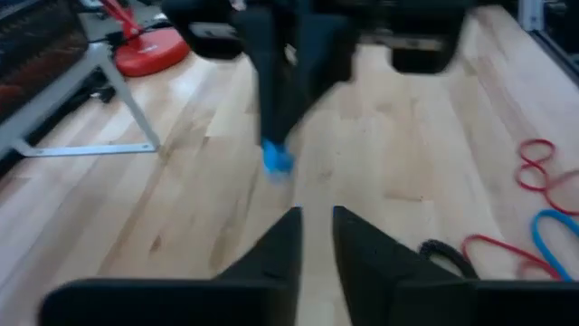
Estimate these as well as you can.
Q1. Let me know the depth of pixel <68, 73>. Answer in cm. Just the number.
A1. 25.4

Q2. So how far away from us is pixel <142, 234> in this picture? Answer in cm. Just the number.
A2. 29.2

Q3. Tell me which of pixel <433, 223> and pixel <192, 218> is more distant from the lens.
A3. pixel <192, 218>

